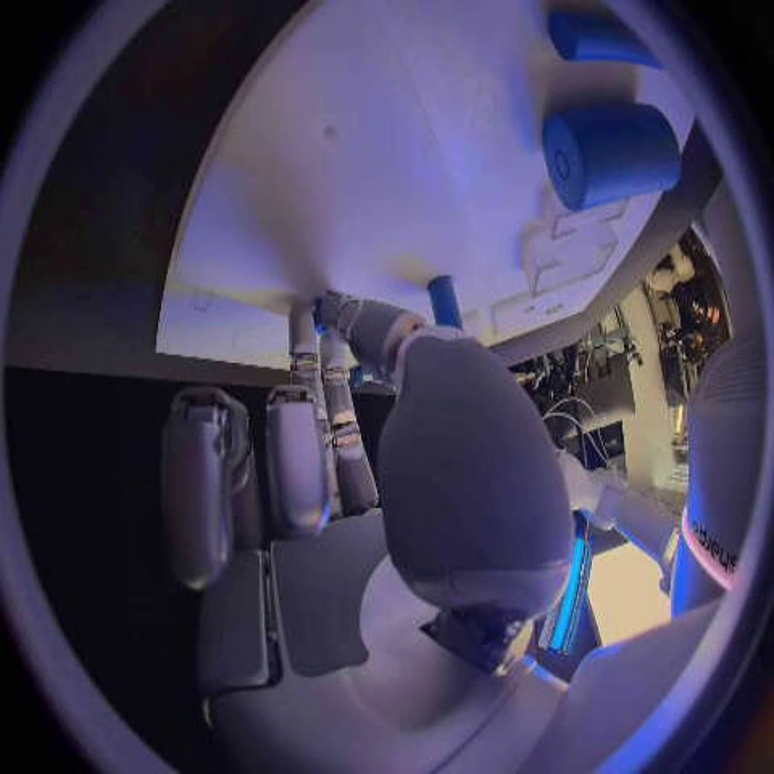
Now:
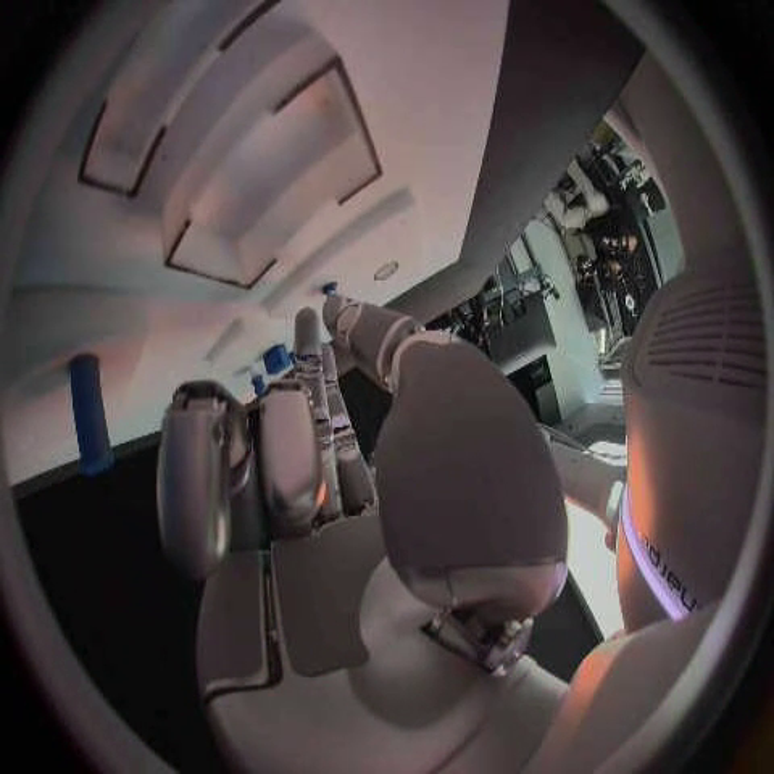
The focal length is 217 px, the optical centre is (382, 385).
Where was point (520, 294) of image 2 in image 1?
[606, 352]
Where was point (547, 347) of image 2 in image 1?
[626, 413]
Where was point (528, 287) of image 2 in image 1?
[614, 347]
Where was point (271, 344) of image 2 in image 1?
[469, 336]
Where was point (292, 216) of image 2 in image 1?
[566, 275]
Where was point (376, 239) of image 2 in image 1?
[564, 291]
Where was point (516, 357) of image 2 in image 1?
[596, 416]
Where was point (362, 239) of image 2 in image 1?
[560, 289]
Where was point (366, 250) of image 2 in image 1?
[557, 295]
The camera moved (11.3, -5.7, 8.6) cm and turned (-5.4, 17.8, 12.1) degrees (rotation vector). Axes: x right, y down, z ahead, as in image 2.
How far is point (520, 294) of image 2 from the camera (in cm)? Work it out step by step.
In image 1: (606, 352)
Lens distortion: too large to triangulate
Estimated depth: about 130.5 cm
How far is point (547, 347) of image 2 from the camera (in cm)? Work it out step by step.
In image 1: (626, 413)
Lens distortion: too large to triangulate
Estimated depth: about 119.3 cm
